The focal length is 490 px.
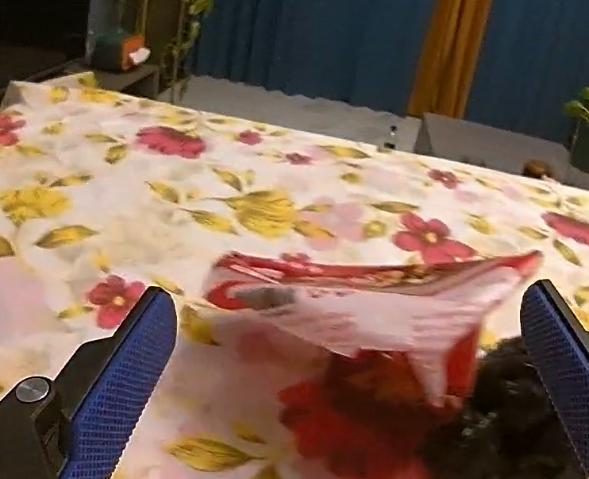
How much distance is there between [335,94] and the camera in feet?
10.184

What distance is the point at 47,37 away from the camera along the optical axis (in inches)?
54.81

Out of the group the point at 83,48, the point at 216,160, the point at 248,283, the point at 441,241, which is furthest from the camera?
the point at 83,48

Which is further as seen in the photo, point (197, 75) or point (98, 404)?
point (197, 75)

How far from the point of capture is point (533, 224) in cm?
43.7

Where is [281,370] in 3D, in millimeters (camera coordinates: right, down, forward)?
(-8, 69, 249)

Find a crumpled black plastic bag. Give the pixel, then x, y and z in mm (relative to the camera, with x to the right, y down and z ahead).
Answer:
(502, 439), at (86, 90, 184)

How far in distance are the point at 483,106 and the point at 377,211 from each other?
9.694 feet

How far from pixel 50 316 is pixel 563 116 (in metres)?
3.427

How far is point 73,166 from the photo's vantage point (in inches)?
15.45

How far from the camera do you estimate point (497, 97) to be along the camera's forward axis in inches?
115.67

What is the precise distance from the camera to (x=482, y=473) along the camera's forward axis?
17.6 cm

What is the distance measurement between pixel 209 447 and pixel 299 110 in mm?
2820

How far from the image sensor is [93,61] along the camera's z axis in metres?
1.716

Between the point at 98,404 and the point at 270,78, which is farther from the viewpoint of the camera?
the point at 270,78

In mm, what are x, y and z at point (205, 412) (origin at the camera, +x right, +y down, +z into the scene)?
(-43, 83, 218)

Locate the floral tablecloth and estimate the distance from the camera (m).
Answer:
(36, 214), 0.325 m

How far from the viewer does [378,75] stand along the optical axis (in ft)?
9.842

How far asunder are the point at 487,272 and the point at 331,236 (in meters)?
0.190
